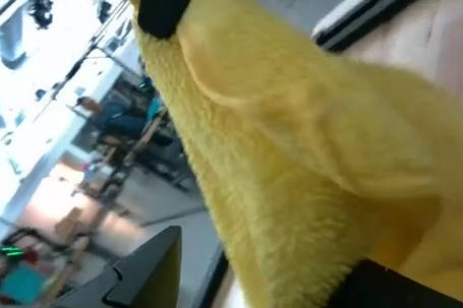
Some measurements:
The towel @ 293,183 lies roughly 1.4 inches from the fingertips.
